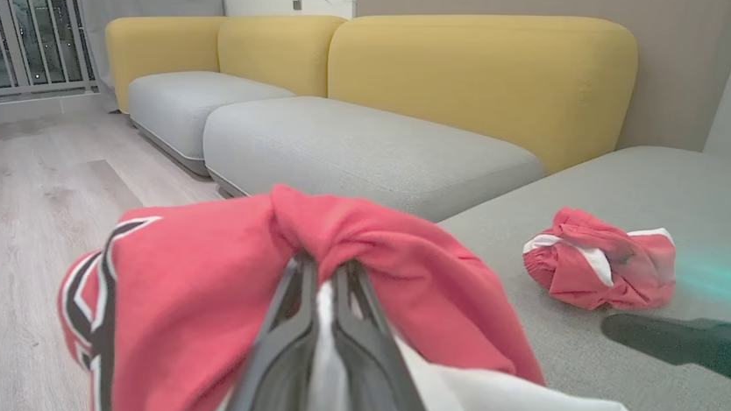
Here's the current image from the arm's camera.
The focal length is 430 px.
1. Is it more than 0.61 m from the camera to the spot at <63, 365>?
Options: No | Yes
Yes
